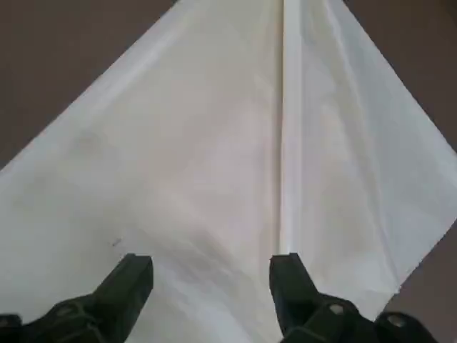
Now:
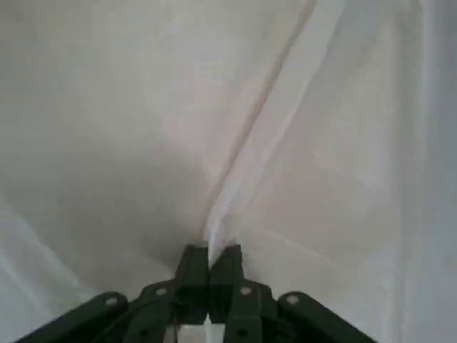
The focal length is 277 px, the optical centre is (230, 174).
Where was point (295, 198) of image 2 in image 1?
[310, 189]
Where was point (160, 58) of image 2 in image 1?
[228, 142]
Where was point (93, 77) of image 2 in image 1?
[201, 161]
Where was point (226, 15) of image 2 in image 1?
[253, 111]
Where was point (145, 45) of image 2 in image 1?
[220, 138]
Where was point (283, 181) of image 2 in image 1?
[302, 182]
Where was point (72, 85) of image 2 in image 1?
[193, 168]
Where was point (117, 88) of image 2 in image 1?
[213, 163]
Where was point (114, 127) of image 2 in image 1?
[216, 181]
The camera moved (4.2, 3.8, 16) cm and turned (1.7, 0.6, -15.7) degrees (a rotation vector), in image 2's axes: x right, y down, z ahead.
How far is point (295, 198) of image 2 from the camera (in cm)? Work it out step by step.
In image 1: (310, 189)
Lens distortion: small
Without the rotation = (310, 189) rotated by (-1.7, -0.6, 15.7) degrees = (299, 218)
Disparity in y = 218 − 198 = 20 px
Pixels from centre = 218 − 174 = 44 px
Depth = (focal length × move down − pixels from centre × move ahead) ÷ disparity = (277 × 3.8 − 44 × 16) ÷ 20 = (1052.6 − 704) ÷ 20 = 348.6 ÷ 20 = 17.4 cm
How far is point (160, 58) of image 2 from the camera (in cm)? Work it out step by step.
In image 1: (228, 142)
Lens distortion: small
Without the rotation = (228, 142) rotated by (-1.7, -0.6, 15.7) degrees = (233, 150)
Disparity in y = 150 − 58 = 92 px
Pixels from centre = 150 − 174 = -24 px
Depth = (focal length × move down − pixels from centre × move ahead) ÷ disparity = (277 × 3.8 − (-24) × 16) ÷ 92 = (1052.6 − (-384)) ÷ 92 = 1436.6 ÷ 92 = 15.6 cm
